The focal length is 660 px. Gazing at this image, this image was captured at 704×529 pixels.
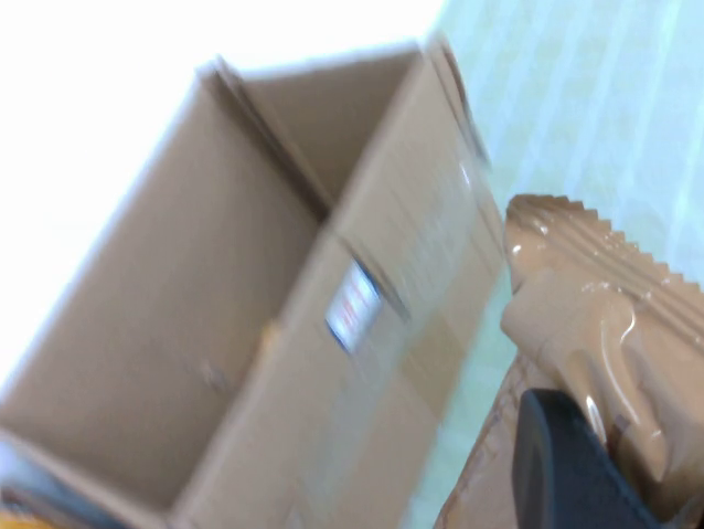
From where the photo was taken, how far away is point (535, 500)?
9.8 centimetres

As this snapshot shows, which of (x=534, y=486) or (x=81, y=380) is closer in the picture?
(x=534, y=486)

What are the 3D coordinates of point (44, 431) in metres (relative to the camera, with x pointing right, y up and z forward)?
(-0.186, -0.101, 0.404)

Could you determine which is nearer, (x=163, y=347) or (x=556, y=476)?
(x=556, y=476)

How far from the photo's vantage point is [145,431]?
1.513 feet

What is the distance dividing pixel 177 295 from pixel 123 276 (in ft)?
0.15

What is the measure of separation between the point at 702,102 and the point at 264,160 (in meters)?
0.35

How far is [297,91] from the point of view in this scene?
1.506 ft

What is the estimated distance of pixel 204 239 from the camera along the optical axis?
19.01 inches

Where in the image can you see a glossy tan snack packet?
(594, 320)

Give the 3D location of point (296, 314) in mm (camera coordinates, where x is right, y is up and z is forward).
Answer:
(-25, -22, 297)

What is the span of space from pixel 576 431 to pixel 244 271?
0.44m

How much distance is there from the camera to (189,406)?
19.25 inches

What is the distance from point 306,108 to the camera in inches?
18.57

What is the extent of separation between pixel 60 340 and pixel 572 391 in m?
0.36

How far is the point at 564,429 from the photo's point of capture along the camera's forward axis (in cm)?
9.5

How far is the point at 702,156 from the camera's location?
0.51 m
